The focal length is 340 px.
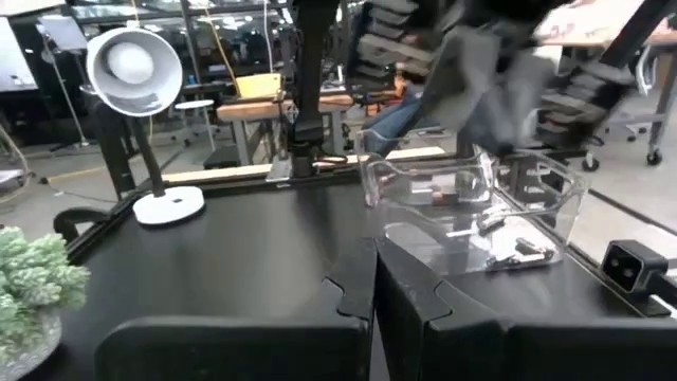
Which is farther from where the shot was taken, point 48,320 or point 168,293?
point 168,293

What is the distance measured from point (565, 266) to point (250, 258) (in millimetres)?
458

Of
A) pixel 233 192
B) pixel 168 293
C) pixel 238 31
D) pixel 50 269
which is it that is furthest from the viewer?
pixel 238 31

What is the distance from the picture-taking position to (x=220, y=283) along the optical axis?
0.487 meters

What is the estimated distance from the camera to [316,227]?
630mm

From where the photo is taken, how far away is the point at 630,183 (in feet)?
7.337

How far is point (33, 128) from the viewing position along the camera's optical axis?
3499mm

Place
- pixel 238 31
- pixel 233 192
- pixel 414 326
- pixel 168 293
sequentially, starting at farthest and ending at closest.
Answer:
pixel 238 31 → pixel 233 192 → pixel 168 293 → pixel 414 326

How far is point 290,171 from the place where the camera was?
0.838 metres

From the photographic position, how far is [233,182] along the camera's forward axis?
34.70 inches

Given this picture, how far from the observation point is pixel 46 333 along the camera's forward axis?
362 millimetres

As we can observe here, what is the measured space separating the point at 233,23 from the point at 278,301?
299.3 cm

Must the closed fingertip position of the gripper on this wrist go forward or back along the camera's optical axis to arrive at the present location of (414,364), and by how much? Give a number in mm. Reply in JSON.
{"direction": "back", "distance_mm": 45}

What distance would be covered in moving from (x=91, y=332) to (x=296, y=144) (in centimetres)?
45.5

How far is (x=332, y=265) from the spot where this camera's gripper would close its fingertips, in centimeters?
40.7

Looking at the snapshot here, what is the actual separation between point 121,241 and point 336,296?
708 mm

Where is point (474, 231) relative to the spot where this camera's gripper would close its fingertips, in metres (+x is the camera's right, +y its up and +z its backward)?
(0.170, -0.028, -0.355)

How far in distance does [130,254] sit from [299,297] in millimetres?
348

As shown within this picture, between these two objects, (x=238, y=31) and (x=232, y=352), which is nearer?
(x=232, y=352)

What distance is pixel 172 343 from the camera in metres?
0.036

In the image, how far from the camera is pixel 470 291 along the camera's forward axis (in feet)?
1.421

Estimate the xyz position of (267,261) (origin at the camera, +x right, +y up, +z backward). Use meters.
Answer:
(-0.116, -0.101, -0.530)

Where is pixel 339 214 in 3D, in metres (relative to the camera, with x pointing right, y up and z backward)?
(-0.006, -0.035, -0.671)

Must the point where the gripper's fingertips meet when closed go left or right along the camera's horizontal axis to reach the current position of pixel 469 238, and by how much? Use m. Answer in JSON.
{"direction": "right", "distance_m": 0.163}

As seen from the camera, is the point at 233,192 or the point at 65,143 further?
the point at 65,143

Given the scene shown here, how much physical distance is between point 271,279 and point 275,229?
16.5 centimetres

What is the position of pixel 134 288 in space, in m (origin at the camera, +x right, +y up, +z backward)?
(-0.299, -0.133, -0.491)
